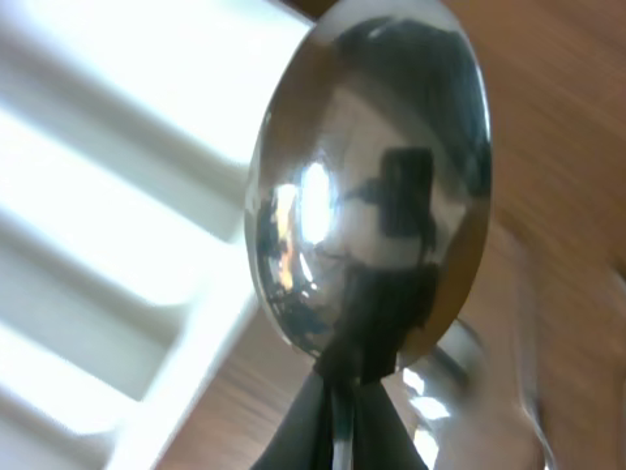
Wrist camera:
Camera-to-surface at (x=614, y=323) range? Report lengths in cm. Number only.
Answer: 25.4
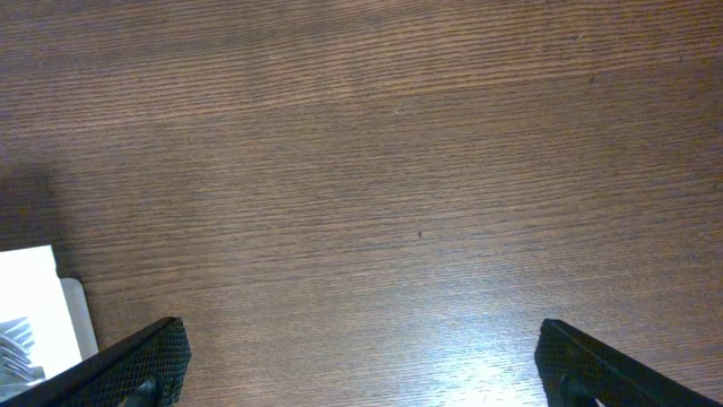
Camera-to-surface at (x=412, y=195) range? Report lengths in cm. Number only.
Answer: 22.4
